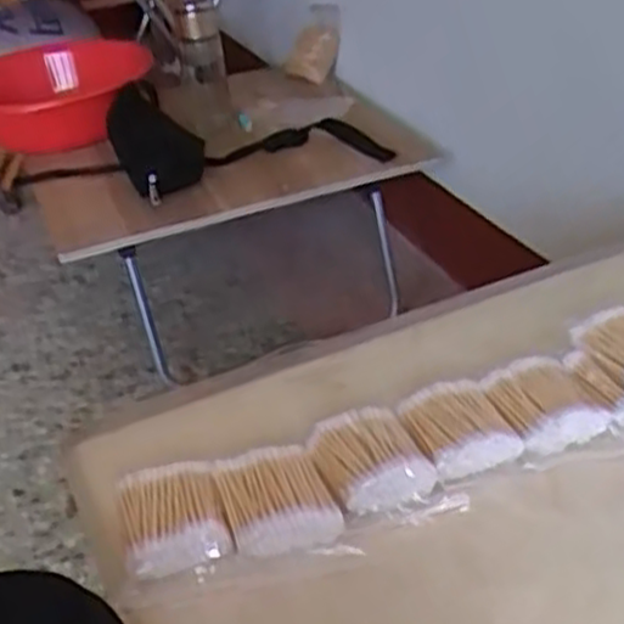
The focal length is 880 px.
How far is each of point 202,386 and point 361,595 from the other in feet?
0.816

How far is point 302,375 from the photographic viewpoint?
2.198 ft

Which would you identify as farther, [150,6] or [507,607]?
[150,6]

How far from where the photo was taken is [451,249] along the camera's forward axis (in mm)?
1534

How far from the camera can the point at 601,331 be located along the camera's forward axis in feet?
1.905

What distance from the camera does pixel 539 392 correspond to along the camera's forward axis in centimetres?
57.9

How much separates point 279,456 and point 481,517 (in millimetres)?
132

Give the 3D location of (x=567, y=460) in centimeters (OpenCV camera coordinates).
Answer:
(16.3, 9.4, 54.9)

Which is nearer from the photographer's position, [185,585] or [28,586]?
[28,586]

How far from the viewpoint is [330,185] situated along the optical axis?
1313mm

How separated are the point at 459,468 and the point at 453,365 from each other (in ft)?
0.476

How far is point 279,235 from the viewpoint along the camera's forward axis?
1.534 m

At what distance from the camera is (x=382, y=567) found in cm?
49.3

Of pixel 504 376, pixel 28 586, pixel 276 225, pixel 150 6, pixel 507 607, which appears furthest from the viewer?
pixel 150 6

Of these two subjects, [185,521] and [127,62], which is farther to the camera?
[127,62]

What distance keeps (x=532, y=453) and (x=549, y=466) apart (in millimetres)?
14

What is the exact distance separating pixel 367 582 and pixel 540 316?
0.948ft

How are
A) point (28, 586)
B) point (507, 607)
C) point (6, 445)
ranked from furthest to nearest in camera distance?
point (6, 445), point (507, 607), point (28, 586)

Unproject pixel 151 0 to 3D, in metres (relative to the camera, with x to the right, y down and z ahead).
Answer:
(-0.393, -0.764, 2.264)

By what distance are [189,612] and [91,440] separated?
19.5cm

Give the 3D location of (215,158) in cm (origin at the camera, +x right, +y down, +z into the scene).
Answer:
(-14.7, -23.5, 139.3)

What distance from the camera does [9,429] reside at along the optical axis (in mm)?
1386

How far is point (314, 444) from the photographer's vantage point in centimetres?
56.4
